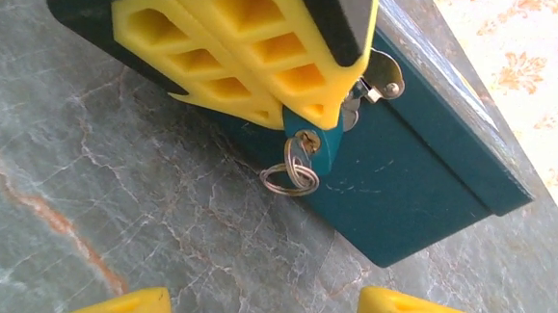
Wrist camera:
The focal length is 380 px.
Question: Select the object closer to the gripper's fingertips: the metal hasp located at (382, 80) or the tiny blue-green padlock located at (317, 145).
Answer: tiny blue-green padlock

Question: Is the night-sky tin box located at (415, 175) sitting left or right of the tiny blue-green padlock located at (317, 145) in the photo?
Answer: right

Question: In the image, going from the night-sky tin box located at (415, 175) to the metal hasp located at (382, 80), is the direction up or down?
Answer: up

